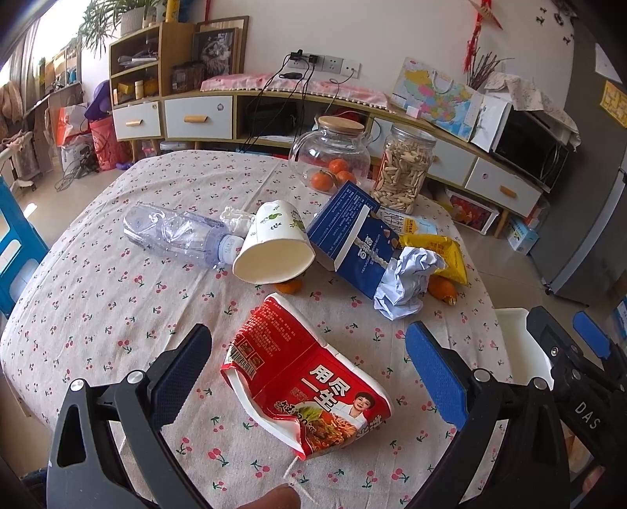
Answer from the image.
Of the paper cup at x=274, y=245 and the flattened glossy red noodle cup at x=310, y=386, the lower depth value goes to the flattened glossy red noodle cup.
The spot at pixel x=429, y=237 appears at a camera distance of 30 cm.
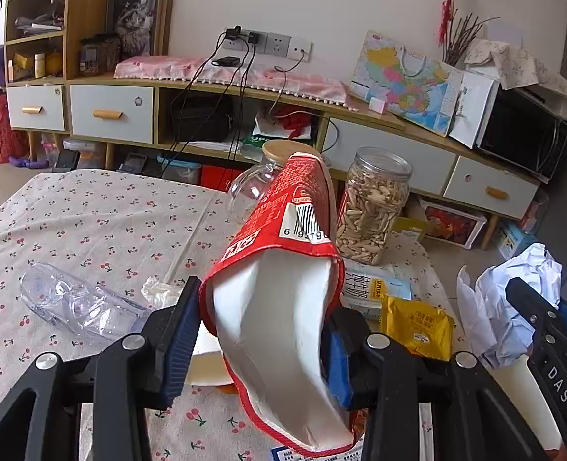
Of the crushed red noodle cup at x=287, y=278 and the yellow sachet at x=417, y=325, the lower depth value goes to the crushed red noodle cup.
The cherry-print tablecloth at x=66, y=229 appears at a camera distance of 35 cm.
